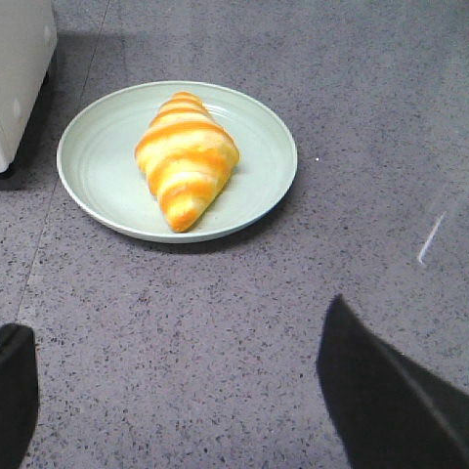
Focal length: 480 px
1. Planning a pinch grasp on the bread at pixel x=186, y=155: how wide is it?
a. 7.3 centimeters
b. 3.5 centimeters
a. 7.3 centimeters
